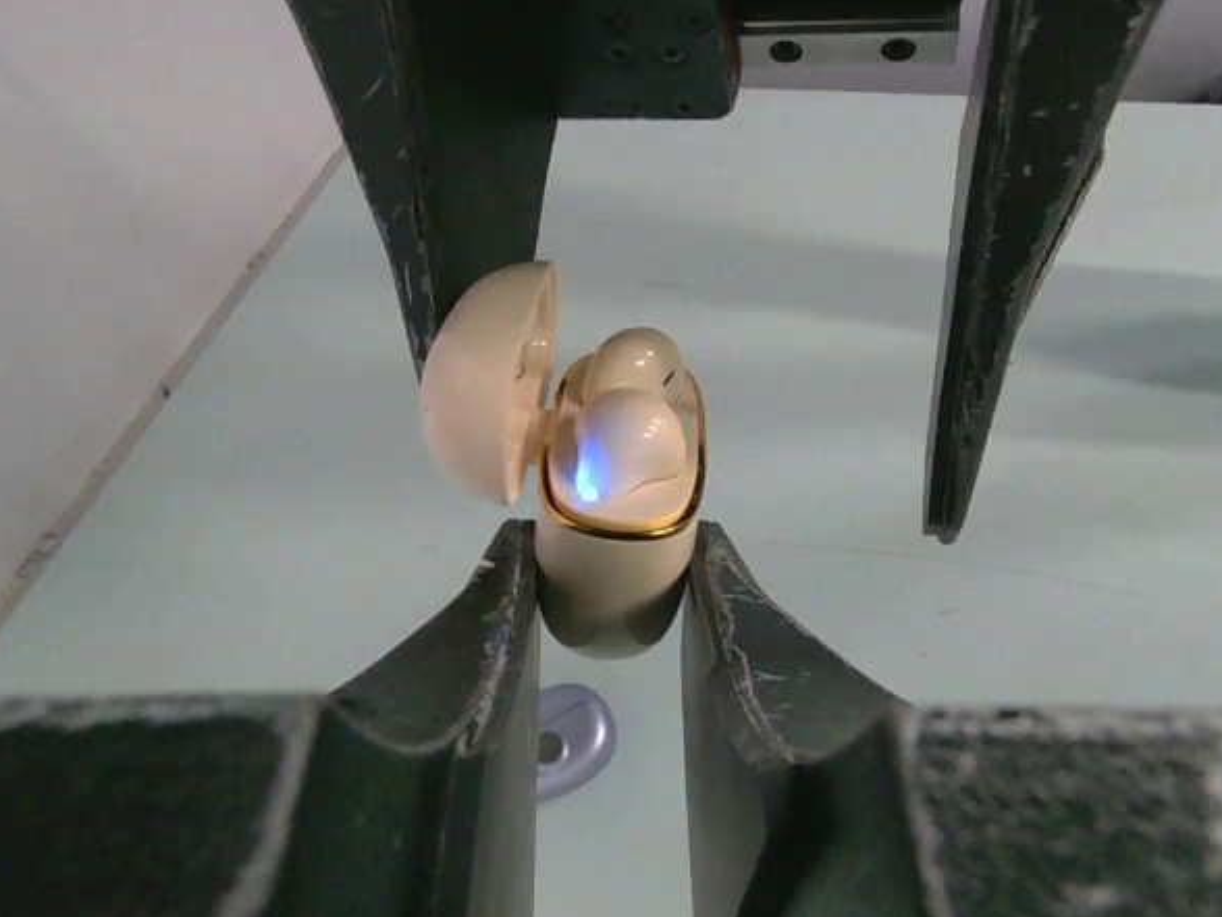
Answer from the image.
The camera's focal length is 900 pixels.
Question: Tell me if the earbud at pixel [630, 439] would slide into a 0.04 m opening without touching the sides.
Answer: yes

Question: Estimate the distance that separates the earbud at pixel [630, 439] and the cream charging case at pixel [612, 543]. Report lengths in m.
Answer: 0.014 m

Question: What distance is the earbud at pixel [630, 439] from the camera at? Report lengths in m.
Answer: 0.119 m

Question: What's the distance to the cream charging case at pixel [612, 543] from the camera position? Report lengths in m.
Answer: 0.114 m

